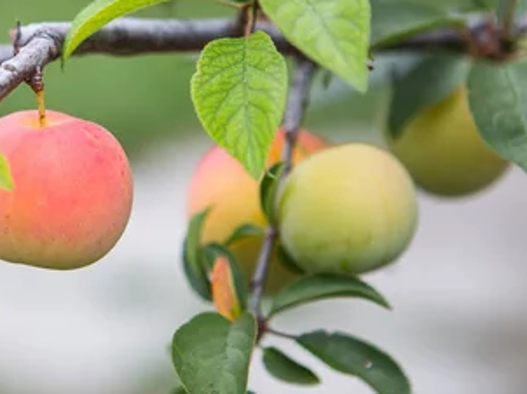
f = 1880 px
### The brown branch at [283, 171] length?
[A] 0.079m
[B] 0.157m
A

